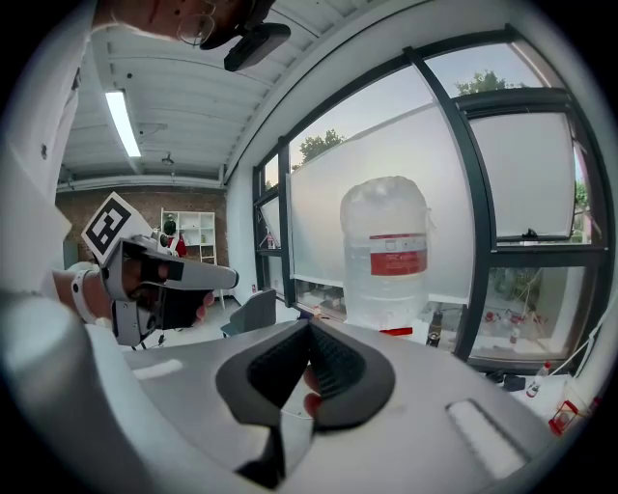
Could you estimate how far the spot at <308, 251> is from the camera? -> The camera is 150 centimetres from the spot at <308, 251>.
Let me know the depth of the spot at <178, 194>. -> Its depth is about 219 centimetres.
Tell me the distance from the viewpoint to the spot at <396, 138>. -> Its depth is about 75 centimetres.
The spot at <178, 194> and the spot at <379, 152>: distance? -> I get 335 centimetres.
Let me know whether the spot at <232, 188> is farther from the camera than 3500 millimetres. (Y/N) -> N.
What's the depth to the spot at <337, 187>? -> Somewhere near 117 centimetres.
